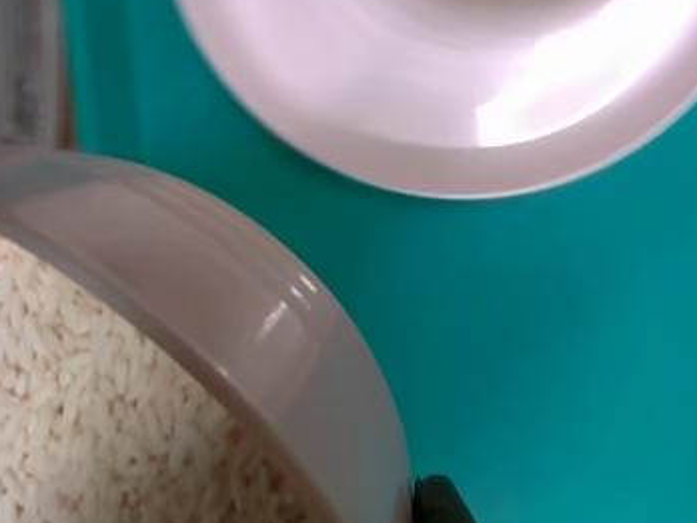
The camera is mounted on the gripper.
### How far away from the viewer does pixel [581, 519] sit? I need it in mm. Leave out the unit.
230

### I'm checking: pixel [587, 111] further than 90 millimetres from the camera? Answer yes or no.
Yes

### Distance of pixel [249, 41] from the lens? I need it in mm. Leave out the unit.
216

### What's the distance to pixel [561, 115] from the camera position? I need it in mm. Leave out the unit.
204

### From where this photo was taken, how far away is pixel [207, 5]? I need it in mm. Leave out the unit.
213

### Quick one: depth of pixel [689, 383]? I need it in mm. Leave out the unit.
217

